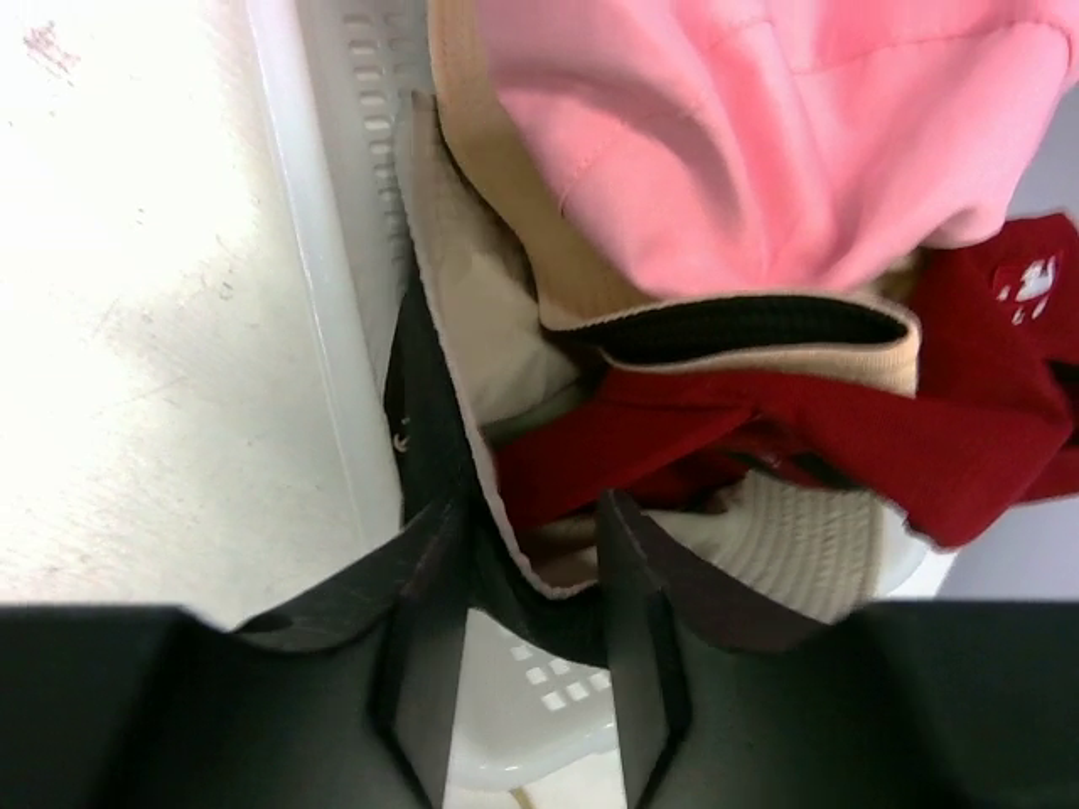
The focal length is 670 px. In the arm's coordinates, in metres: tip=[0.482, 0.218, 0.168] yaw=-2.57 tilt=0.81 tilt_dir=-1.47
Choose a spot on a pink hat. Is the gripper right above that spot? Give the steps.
Pink hat: pixel (735, 144)
Spot straight below the gripper: (371, 388)
Gap right in the image ≈ 0.066 m
Gap up in the image ≈ 0.082 m
Image right, in the arm's axes = (cos(yaw), sin(yaw)) = (cos(-2.57), sin(-2.57)) = (-0.841, -0.541)
Image up, in the arm's axes = (-sin(yaw), cos(yaw)) = (0.541, -0.841)
Move = gap right × image right + gap up × image up = 0.066 × (-0.841, -0.541) + 0.082 × (0.541, -0.841) = (-0.011, -0.105) m
Goal = tip + move = (0.482, 0.218) + (-0.011, -0.105) = (0.471, 0.113) m
Distance to move = √((-0.011)² + (-0.105)²) = 0.106 m
Lined up (within 0.02 m)? 0.106 ≥ 0.02, so no
